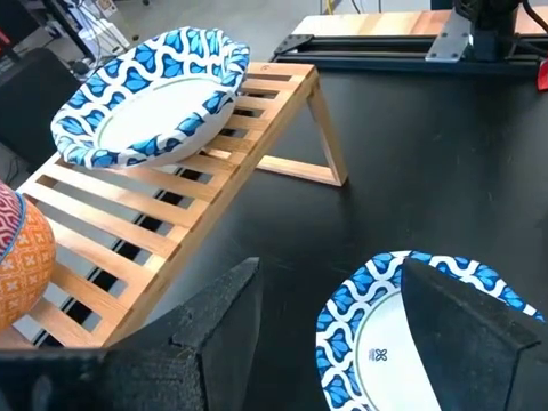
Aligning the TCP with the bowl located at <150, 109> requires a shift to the left.
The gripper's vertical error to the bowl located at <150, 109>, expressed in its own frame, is 2 centimetres up.
